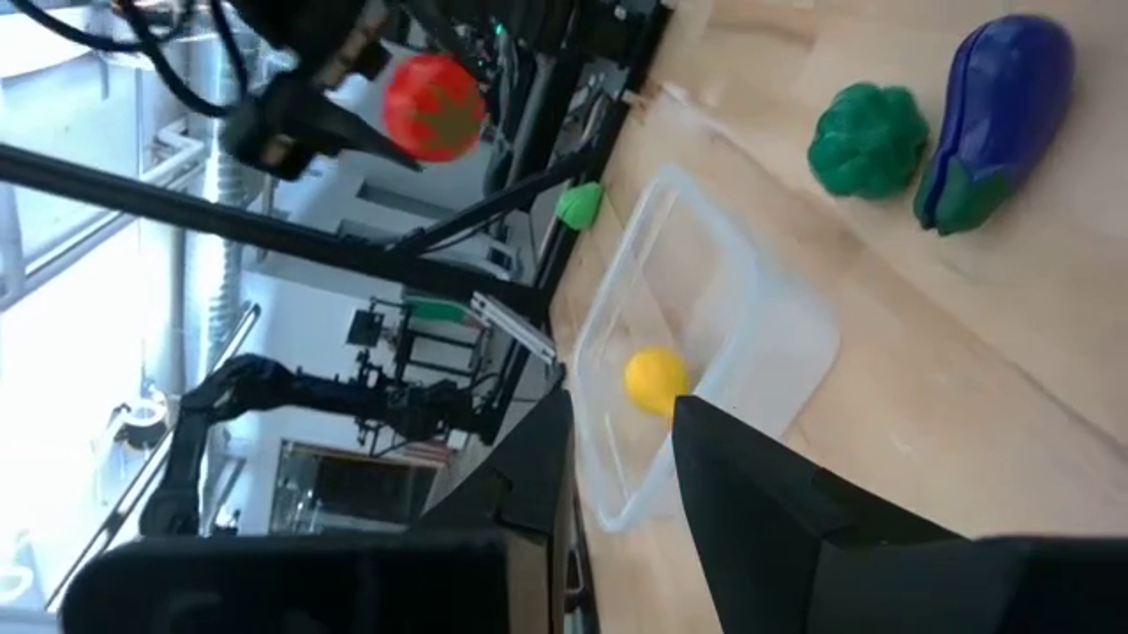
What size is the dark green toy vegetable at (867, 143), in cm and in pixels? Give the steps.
Real size ≈ 4.6 cm
Endpoints: (861, 196), (874, 86)
Size in pixels = √((874 − 861)² + (196 − 86)²) = 111 px
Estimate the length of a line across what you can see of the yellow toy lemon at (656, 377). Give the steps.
Real size ≈ 4.3 cm
Endpoints: (637, 406), (674, 352)
Size in pixels = √((674 − 637)² + (406 − 352)²) = 65 px
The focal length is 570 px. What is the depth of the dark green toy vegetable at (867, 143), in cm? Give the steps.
Distance = focal length × real size / size in pixels = 570 × 4.6 / 111 = 23.6 cm
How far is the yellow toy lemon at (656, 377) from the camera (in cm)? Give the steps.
Distance = focal length × real size / size in pixels = 570 × 4.3 / 65 = 37.7 cm
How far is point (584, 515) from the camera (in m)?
0.52
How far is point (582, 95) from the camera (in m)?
1.01
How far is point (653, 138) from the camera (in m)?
0.58
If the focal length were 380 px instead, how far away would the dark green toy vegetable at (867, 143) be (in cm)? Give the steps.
Distance = focal length × real size / size in pixels = 380 × 4.6 / 111 = 15.7 cm
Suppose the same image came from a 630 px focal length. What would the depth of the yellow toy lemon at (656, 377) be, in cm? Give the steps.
Distance = focal length × real size / size in pixels = 630 × 4.3 / 65 = 41.7 cm
